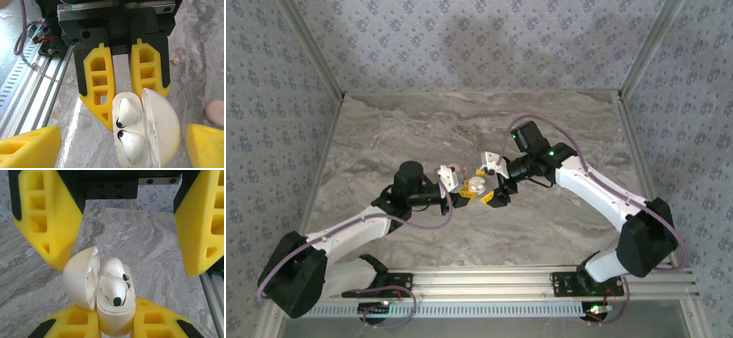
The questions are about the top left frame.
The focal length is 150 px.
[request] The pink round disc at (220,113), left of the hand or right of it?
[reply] Right.
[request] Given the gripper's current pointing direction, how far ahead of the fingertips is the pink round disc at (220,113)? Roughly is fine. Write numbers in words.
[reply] One hundred forty-seven millimetres.
